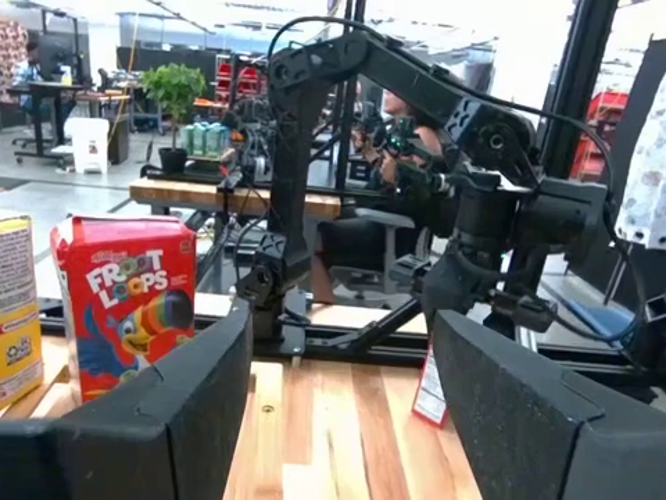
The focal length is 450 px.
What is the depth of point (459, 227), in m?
0.468
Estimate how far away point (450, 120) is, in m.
0.459
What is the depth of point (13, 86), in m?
4.964
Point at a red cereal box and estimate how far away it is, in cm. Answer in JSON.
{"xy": [125, 257], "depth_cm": 26.3}
